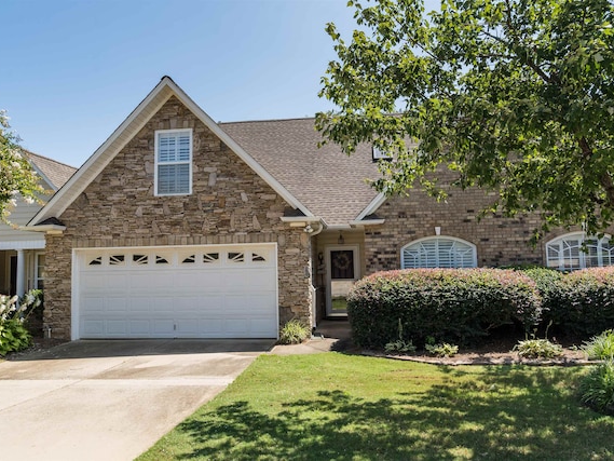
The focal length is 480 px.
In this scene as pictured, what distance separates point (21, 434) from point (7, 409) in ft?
4.26

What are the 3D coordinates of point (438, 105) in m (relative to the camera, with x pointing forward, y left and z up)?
(6.47, -1.78, 1.70)

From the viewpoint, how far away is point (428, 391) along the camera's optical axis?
6.91 metres

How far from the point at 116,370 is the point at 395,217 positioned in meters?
7.84

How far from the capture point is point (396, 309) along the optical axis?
32.2 ft

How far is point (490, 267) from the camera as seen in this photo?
12.5m

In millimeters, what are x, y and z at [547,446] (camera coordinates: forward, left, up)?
(4710, -2382, -2136)

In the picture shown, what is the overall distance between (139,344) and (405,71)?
28.6 ft

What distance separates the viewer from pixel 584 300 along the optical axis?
955 cm

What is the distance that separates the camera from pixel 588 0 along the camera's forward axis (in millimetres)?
5296

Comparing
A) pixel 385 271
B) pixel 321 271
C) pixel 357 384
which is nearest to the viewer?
pixel 357 384

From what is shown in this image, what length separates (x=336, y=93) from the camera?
7375 millimetres

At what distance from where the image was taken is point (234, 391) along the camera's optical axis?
7156 millimetres

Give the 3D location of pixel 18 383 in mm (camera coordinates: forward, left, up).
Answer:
(8231, 4925, -2620)

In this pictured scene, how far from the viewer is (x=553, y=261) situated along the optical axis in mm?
12738

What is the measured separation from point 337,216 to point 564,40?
8.59m

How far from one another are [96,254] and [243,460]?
379 inches

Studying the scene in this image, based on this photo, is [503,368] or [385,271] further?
[385,271]

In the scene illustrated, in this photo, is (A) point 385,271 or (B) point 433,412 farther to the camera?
(A) point 385,271

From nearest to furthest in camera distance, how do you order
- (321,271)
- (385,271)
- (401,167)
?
(401,167) → (385,271) → (321,271)

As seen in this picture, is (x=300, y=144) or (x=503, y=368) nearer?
(x=503, y=368)

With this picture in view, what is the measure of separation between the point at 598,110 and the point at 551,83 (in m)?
1.19

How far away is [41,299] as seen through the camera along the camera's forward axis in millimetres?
14512
